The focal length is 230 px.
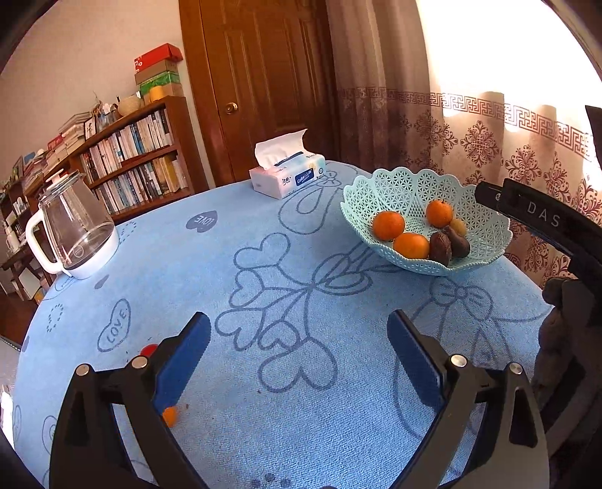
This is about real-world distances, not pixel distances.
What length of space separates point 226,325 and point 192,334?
0.130 metres

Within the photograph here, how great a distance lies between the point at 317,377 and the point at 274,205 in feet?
0.972

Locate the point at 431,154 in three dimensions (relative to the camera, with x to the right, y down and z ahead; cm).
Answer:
(47.9, -33.6, 68.7)

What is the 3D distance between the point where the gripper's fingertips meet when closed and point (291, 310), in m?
0.089

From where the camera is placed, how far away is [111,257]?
34.0 centimetres

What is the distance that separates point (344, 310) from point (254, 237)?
173mm

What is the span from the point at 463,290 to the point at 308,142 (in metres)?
1.270

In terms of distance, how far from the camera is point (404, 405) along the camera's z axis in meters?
0.127

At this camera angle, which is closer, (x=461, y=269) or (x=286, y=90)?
(x=461, y=269)

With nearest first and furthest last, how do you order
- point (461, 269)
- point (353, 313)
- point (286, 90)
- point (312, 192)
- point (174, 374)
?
point (174, 374) < point (461, 269) < point (353, 313) < point (312, 192) < point (286, 90)

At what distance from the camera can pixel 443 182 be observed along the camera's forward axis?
29.5 centimetres

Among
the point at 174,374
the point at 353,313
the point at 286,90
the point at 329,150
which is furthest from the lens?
the point at 329,150

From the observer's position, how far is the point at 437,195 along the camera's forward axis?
30.3 centimetres

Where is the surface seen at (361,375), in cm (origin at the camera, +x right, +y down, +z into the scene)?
(4.8, 9.8, 15.4)

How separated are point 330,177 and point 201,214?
26.8 centimetres

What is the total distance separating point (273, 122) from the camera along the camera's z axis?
46.69 inches

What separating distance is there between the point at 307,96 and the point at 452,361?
4.559 feet

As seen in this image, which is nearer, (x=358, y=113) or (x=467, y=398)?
(x=467, y=398)

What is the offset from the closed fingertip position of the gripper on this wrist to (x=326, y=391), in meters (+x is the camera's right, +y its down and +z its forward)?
(0.021, 0.072, 0.018)

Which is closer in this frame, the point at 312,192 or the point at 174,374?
the point at 174,374

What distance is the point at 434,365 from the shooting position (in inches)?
2.50

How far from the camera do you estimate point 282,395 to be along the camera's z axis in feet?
0.492

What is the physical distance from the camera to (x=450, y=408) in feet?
0.138

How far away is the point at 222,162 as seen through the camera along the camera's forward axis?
4.184 feet

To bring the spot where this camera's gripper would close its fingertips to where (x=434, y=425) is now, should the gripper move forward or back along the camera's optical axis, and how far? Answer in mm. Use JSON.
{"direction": "back", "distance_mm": 91}

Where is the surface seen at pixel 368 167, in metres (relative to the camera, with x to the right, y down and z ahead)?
(0.319, -0.364, 0.977)

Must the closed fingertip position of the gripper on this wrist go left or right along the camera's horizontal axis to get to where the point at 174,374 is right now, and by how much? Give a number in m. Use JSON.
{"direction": "left", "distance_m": 0.046}
